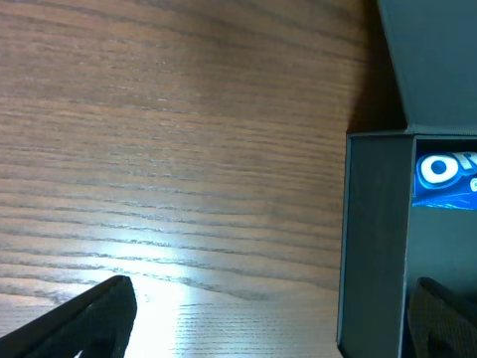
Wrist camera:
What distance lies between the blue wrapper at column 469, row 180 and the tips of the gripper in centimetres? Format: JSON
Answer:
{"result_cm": 19.8}
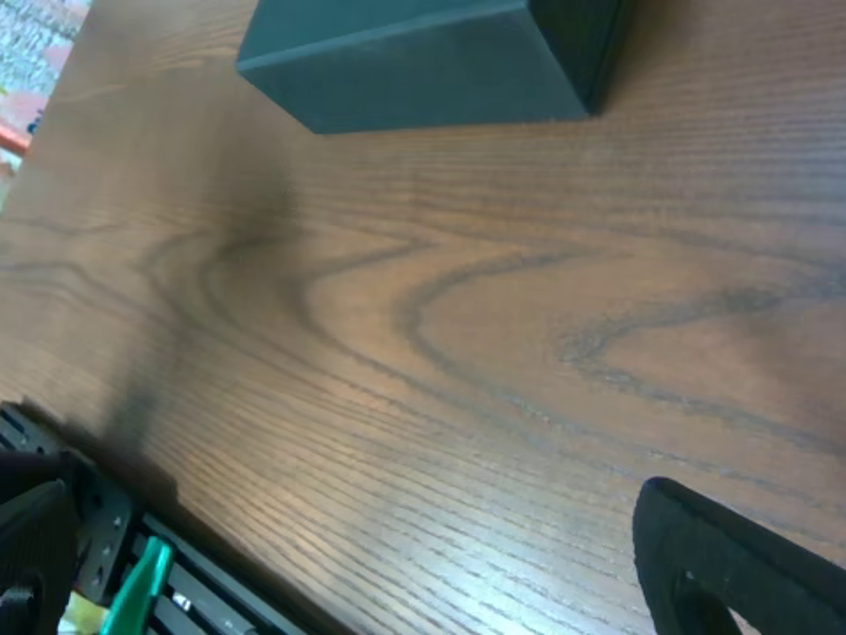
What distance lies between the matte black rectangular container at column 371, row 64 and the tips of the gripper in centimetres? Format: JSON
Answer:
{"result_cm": 25.7}
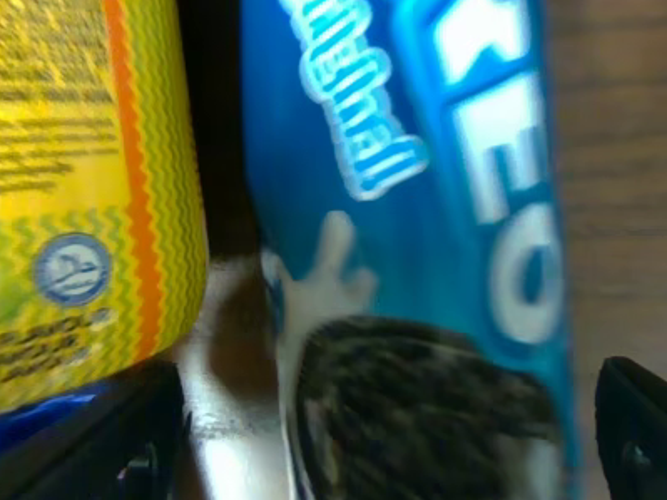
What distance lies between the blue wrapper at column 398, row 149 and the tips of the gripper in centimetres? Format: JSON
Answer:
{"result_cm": 5.1}
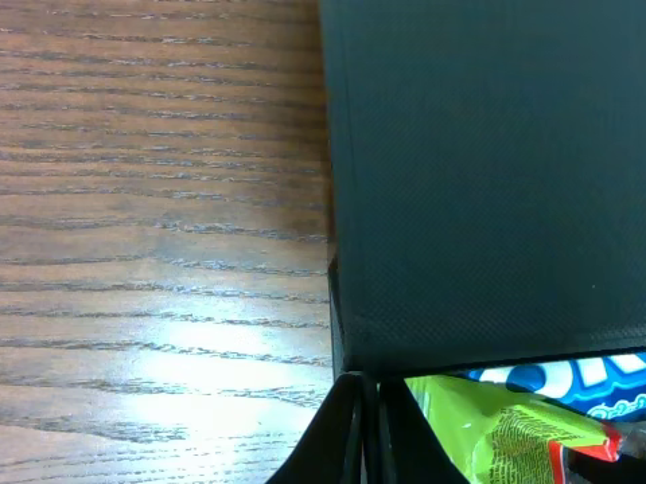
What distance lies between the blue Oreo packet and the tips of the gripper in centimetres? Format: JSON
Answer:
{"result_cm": 9.0}
